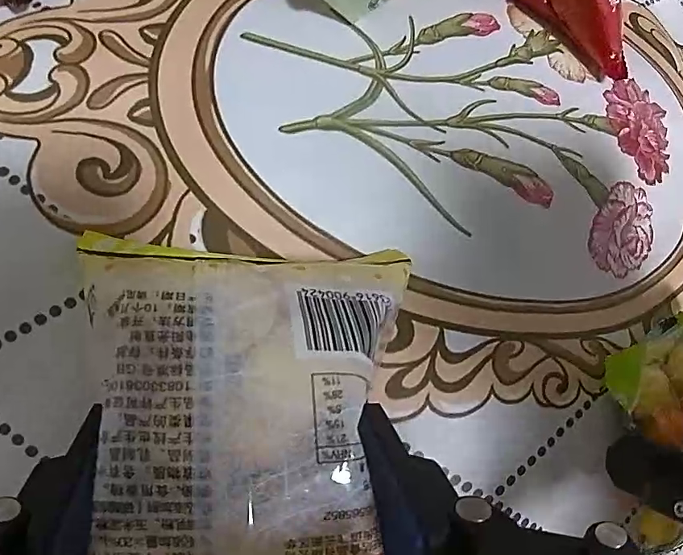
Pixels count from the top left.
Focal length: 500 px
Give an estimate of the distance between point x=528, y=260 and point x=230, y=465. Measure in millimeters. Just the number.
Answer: 98
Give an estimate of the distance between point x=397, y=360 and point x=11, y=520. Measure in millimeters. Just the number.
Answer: 93
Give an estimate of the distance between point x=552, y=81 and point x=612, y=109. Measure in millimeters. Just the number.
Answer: 30
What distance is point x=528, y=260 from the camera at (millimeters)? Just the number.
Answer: 137
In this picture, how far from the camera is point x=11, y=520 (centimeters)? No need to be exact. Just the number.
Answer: 6
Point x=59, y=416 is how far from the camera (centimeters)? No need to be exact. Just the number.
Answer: 9
